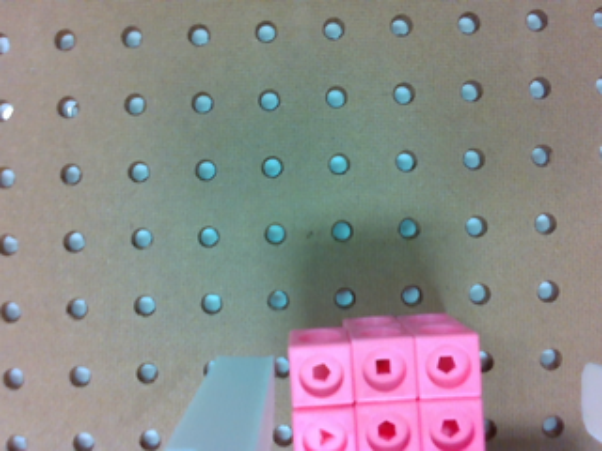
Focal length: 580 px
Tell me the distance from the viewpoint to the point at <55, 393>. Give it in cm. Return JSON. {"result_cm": 21.3}
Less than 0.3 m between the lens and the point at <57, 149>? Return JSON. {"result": true}
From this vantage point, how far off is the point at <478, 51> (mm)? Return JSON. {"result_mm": 213}
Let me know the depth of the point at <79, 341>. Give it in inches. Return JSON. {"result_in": 8.4}
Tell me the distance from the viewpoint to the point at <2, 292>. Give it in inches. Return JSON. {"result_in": 8.4}
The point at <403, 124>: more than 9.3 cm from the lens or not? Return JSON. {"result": true}
